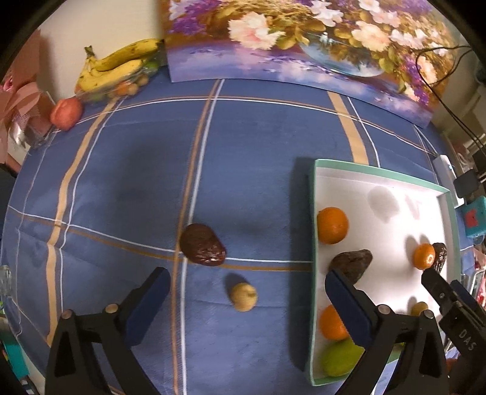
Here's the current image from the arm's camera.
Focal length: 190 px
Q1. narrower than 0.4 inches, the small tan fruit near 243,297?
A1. No.

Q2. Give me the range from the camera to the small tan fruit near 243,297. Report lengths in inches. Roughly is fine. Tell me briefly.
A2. Somewhere near 6 inches.

